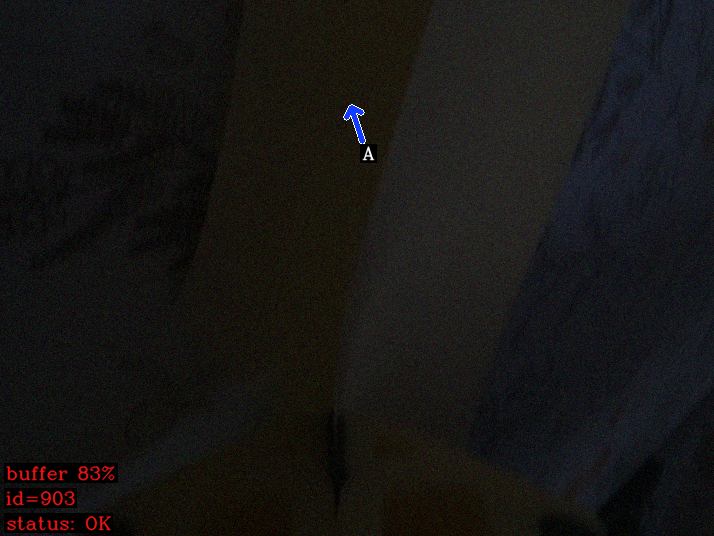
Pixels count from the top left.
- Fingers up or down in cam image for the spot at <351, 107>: Up.
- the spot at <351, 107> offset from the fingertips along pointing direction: 1.0 centimeters.
